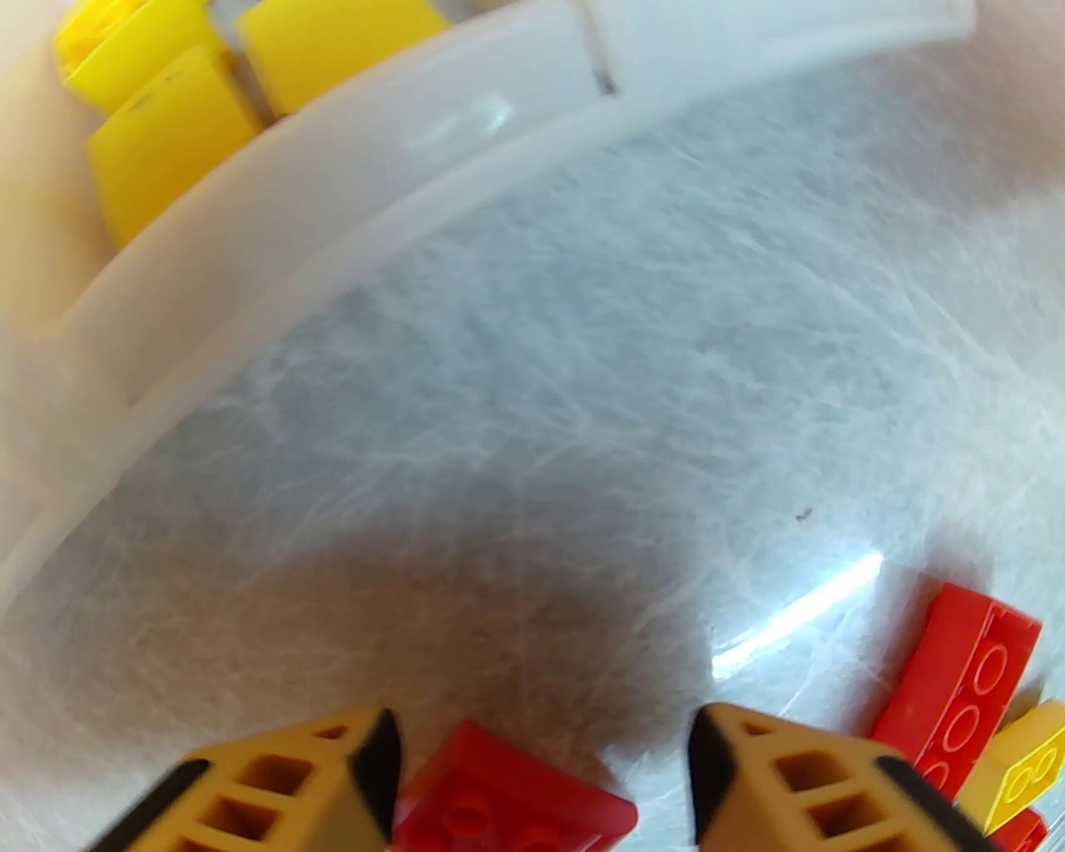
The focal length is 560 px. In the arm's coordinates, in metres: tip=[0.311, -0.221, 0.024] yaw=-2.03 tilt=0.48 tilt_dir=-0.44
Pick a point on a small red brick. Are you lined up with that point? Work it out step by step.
Small red brick: pixel (508, 802)
Spot straight below the gripper: (501, 672)
Offset right in the picture ≈ 0.000 m
Offset up in the picture ≈ -0.021 m
Picture right, in the arm's axes = (cos(yaw), sin(yaw)) = (cos(-2.03), sin(-2.03)) = (-0.443, -0.896)
Picture up, in the arm's axes = (-sin(yaw), cos(yaw)) = (0.896, -0.443)
Move = offset right × picture right + offset up × picture up = 0.000 × (-0.443, -0.896) + (-0.021) × (0.896, -0.443) = (-0.019, 0.009) m
Goal = tip + move = (0.311, -0.221) + (-0.019, 0.009) = (0.292, -0.212) m
Distance to move = √((-0.019)² + 0.009²) = 0.021 m
Lined up (within 0.02 m)? 0.021 ≥ 0.02, so no
